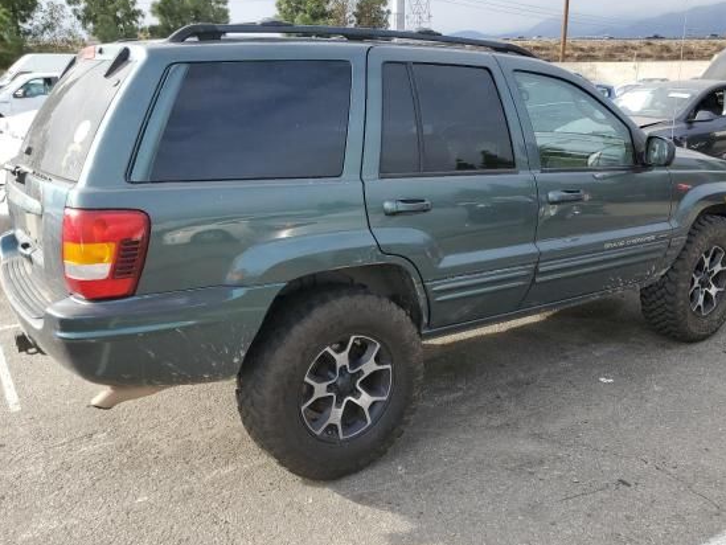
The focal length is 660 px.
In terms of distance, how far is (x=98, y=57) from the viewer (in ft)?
9.68

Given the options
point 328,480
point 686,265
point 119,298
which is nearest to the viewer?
point 119,298

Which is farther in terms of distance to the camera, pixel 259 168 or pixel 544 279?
pixel 544 279

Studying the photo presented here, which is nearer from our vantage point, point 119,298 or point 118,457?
point 119,298

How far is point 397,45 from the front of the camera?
3128 millimetres

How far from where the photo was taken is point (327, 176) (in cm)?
277

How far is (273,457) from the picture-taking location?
112 inches

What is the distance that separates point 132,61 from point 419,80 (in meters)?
1.29

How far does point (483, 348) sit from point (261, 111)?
2.48m

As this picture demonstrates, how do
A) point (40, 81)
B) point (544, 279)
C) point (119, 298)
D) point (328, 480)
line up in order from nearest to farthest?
1. point (119, 298)
2. point (328, 480)
3. point (544, 279)
4. point (40, 81)

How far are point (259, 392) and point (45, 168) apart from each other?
4.39ft

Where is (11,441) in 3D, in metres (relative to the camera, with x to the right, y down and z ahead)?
(-1.76, 0.84, 3.35)

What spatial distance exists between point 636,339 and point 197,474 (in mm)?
3138

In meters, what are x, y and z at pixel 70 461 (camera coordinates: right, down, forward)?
(-1.38, 0.89, 3.17)

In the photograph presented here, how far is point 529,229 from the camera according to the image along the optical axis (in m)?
3.42

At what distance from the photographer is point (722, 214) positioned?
463cm

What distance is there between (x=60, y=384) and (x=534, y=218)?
2.90m

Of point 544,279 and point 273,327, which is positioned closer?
point 273,327

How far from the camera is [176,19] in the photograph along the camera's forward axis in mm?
34109

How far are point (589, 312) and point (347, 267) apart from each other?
3.00 meters

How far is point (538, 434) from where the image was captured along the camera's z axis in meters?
3.37

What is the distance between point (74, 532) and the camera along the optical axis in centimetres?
266

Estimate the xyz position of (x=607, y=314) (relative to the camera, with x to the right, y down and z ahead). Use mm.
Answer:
(1913, 325, 5167)
